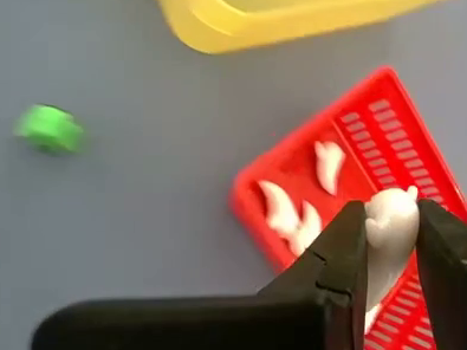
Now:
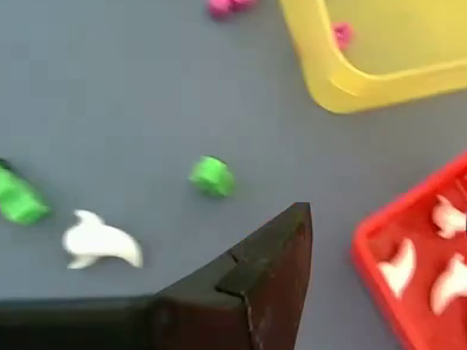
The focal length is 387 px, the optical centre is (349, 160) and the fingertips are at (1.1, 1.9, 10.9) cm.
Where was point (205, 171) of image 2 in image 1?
[39, 123]
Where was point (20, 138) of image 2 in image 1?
out of view
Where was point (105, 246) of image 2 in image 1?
out of view
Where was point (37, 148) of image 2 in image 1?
out of view
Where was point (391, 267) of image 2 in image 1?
[277, 216]
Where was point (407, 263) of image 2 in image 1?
[292, 209]
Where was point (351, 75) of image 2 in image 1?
[221, 10]
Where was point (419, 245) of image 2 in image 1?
[302, 190]
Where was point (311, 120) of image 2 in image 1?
[173, 60]
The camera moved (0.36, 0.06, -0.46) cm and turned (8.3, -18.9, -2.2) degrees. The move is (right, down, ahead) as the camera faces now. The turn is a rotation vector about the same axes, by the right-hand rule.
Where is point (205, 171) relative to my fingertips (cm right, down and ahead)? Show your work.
Match in image 1: (39, 123)
Lens distortion: small
With the camera's turn undone = (39, 123) rotated by (-8.3, 18.9, 2.2) degrees = (211, 174)
Shift in x = 211 - 205 = 6 px, too small to triangulate
Estimated depth ≈ 16.9 cm
Right of the camera = (x - centre x) × depth / focal length = (205 - 349) × 16.9 / 387 = -6.3 cm
Down from the camera = (y - centre y) × depth / focal length = (171 - 160) × 16.9 / 387 = 0.5 cm
Offset = (right, down, depth) - fingertips = (-6.3, 0.5, 16.9) - (1.1, 1.9, 10.9) = (-7.4, -1.4, 6.0) cm
Is that point where the fingertips would close? no
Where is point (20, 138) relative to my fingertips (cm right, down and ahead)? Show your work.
Match in image 1: out of view, so can't triangulate
Estimated depth ≈ 17.6 cm
Right of the camera ≈ -15.2 cm
Down from the camera ≈ -1.0 cm
Offset = (right, down, depth) - fingertips = (-15.2, -1.0, 17.6) - (1.1, 1.9, 10.9) = (-16.3, -2.9, 6.7) cm
Is that point where the fingertips would close? no
